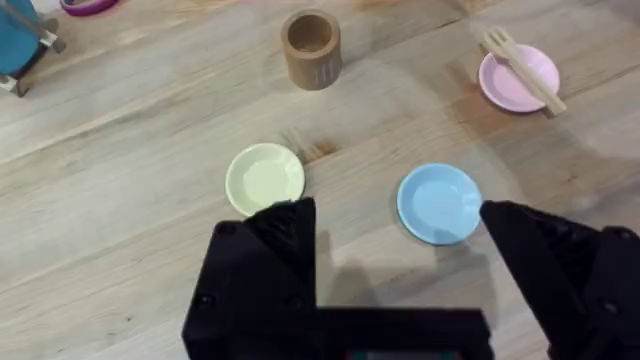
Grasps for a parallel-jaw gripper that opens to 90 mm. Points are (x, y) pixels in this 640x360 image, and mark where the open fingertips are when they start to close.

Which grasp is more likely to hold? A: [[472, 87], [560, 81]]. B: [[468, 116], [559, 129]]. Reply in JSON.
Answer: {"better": "A", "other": "slips"}

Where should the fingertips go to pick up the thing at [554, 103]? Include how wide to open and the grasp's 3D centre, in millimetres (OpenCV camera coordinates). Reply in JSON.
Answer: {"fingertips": [[473, 66], [560, 88]], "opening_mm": 90, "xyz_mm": [210, -112, 384]}

